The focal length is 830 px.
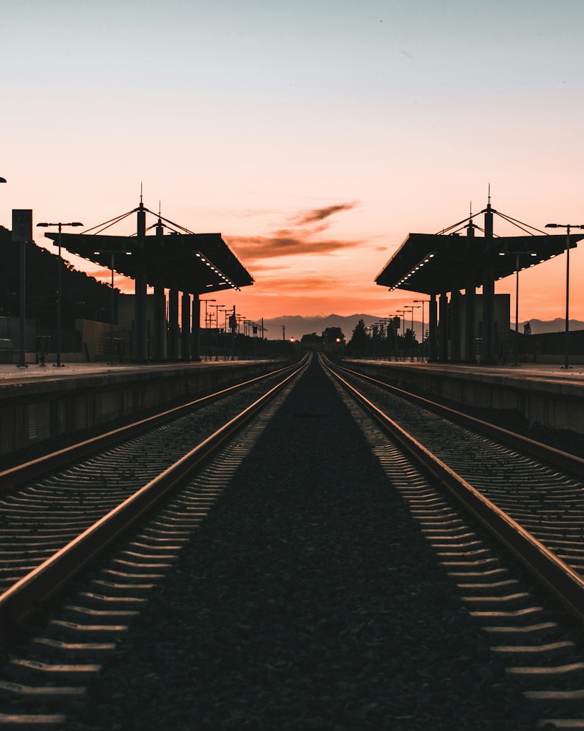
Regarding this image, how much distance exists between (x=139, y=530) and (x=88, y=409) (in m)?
14.0

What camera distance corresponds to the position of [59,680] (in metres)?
4.27

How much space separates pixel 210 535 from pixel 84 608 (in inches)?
97.1

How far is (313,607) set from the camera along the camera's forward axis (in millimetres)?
5514

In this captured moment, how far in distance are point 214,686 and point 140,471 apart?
325 inches

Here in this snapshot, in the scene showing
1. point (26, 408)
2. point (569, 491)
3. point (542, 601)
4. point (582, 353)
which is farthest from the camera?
point (582, 353)

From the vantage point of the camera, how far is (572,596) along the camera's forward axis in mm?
5237

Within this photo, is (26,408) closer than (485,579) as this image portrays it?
No

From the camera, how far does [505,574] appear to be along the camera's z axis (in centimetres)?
622

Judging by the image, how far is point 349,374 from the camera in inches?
3076

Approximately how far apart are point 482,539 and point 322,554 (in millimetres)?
1484

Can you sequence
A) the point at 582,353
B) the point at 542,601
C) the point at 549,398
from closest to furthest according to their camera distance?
the point at 542,601 → the point at 549,398 → the point at 582,353

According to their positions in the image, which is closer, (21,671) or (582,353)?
(21,671)

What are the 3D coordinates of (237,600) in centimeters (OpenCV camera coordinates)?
(-38, 161, 572)

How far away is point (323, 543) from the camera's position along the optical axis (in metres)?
7.44

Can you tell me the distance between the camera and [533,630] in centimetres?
488

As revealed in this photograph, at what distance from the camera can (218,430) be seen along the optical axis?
18.5 meters

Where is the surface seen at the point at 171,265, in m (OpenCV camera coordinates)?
(-8.57, -7.12, 59.15)

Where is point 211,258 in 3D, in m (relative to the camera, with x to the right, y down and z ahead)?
(-5.46, -7.25, 56.09)

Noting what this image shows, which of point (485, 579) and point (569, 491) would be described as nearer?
point (485, 579)

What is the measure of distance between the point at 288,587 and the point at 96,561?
5.33 ft

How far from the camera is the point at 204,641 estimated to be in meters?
4.85

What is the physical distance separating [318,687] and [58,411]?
15619 millimetres
